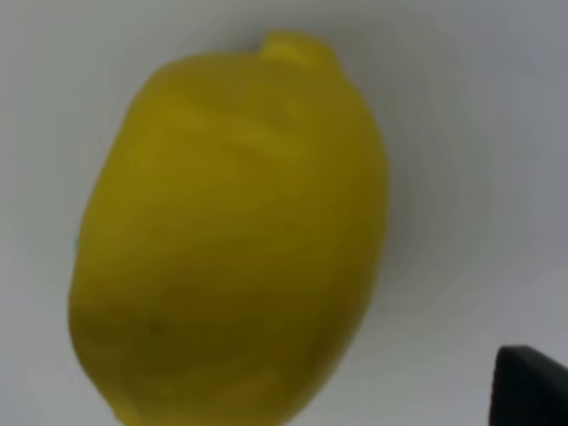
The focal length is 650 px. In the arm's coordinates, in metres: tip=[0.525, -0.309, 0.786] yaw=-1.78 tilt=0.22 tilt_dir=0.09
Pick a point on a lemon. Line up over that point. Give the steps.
Lemon: at (226, 248)
Going straight down, the gripper lands at: (243, 388)
Error right in the image ≈ -0.003 m
Error up in the image ≈ 0.027 m
Image right, in the arm's axes = (cos(yaw), sin(yaw)) = (cos(-1.78), sin(-1.78)) = (-0.208, -0.978)
Image up, in the arm's axes = (-sin(yaw), cos(yaw)) = (0.978, -0.208)
Move = error right × image right + error up × image up = -0.003 × (-0.208, -0.978) + 0.027 × (0.978, -0.208) = (0.027, -0.003) m
Target = tip + move = (0.525, -0.309) + (0.027, -0.003) = (0.552, -0.312) m
Length of the move = √(0.027² + (-0.003)²) = 0.027 m
Lined up before moving (within 0.02 m)? 0.027 ≥ 0.02, so no
